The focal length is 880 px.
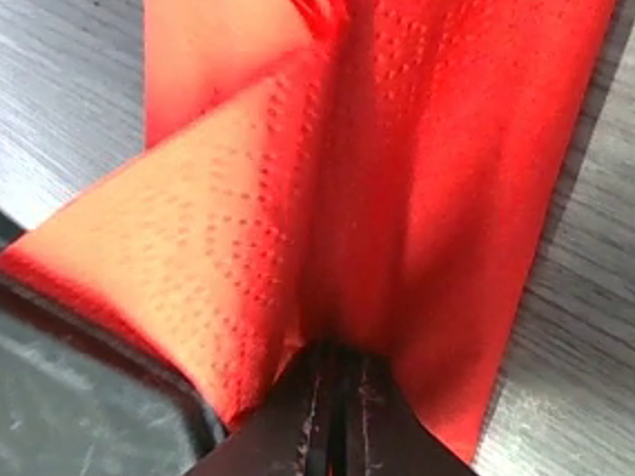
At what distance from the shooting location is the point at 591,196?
0.340ft

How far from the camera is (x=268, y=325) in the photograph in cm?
11.2

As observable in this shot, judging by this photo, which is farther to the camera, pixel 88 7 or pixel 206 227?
pixel 88 7

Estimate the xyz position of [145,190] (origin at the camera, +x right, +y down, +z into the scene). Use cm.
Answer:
(-2.1, -0.6, 10.9)

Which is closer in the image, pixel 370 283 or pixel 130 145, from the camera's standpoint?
pixel 370 283

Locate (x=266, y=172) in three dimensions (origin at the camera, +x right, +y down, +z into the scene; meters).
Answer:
(-0.006, -0.008, 0.104)

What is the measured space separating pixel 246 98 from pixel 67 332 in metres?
0.041

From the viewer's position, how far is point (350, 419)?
0.106 metres

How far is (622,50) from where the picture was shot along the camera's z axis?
0.299ft

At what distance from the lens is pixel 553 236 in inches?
4.38

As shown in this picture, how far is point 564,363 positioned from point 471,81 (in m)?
0.044

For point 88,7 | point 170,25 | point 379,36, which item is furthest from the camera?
point 88,7

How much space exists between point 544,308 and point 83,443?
0.213ft

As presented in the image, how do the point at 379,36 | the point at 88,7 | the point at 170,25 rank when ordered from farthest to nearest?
the point at 88,7
the point at 170,25
the point at 379,36

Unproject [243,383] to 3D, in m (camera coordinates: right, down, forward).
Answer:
(-0.009, 0.019, 0.113)

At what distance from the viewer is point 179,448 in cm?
11.2

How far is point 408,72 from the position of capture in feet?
0.343

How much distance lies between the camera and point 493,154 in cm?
10.6

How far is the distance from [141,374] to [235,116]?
1.43 inches

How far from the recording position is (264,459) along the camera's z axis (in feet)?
0.302

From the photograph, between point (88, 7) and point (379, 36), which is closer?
point (379, 36)

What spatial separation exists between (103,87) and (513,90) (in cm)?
10.7

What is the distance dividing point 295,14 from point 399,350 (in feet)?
0.180
